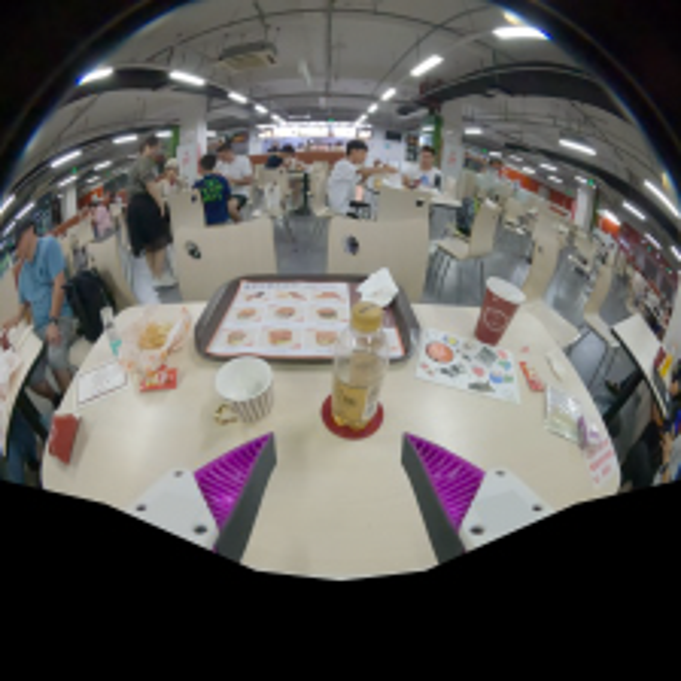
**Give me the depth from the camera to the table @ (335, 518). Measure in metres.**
0.25 metres

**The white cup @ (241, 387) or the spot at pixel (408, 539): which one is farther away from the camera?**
the white cup @ (241, 387)

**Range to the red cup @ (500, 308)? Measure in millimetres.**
449 millimetres

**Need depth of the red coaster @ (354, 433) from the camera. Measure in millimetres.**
347 millimetres

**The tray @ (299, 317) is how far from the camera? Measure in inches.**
21 inches

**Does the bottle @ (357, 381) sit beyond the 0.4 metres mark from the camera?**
nope

